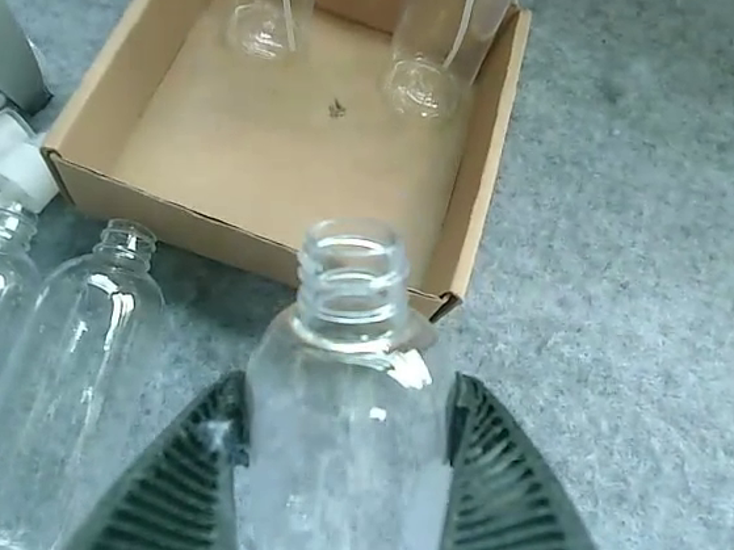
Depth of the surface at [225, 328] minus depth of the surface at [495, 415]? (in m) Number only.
0.120
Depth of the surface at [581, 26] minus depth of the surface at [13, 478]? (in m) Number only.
0.138
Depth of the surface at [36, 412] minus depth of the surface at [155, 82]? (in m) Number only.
-0.053
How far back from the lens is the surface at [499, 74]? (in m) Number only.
0.264
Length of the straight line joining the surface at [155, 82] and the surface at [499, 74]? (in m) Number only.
0.151
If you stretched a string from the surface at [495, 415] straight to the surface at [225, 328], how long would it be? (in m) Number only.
0.143
